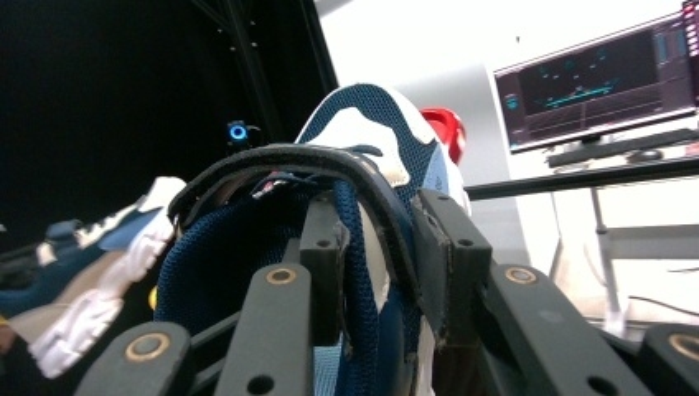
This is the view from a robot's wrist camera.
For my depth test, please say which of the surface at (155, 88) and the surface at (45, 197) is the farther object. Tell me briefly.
The surface at (155, 88), by depth.
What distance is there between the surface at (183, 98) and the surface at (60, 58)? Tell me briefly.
Around 38.0 centimeters, point to point.
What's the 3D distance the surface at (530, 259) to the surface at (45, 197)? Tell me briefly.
Estimated: 183.6 centimeters.
